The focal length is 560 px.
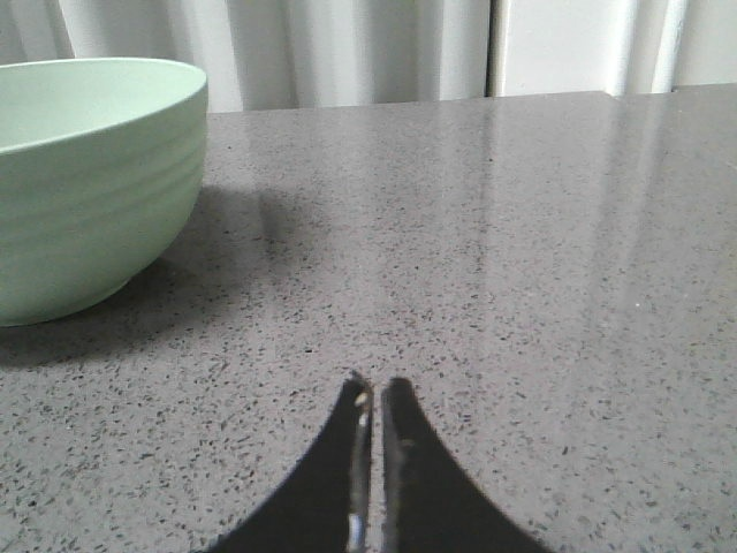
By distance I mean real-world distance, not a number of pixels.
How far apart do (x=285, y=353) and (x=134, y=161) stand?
0.317ft

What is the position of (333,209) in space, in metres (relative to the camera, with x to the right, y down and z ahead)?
(-0.026, -0.036, 0.370)

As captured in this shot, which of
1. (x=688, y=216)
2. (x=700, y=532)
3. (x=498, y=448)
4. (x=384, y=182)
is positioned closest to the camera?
(x=700, y=532)

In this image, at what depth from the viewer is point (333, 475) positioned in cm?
7.9

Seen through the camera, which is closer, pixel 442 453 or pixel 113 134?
pixel 442 453

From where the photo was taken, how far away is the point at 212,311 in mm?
268

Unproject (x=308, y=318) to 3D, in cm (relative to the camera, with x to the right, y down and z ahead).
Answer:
(-3.0, 2.5, 26.0)

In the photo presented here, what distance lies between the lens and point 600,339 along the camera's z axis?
0.238 metres

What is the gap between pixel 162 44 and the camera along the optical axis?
59.9cm

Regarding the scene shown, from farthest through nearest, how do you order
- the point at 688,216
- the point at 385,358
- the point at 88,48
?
the point at 88,48, the point at 688,216, the point at 385,358

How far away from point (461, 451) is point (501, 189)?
23.4 cm

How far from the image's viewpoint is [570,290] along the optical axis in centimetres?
27.2

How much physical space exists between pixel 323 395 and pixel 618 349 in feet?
0.398

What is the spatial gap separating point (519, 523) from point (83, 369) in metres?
0.179

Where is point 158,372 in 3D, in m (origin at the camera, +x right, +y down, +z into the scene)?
(-0.087, 0.044, 0.231)

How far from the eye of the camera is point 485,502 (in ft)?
0.238

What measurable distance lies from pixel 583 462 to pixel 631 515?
0.021 metres

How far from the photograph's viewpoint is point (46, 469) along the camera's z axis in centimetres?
18.9

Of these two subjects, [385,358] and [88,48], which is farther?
[88,48]

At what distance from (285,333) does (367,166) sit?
0.720 ft

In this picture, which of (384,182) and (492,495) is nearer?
(492,495)

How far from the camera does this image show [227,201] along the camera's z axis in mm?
387

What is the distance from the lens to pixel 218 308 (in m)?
0.270
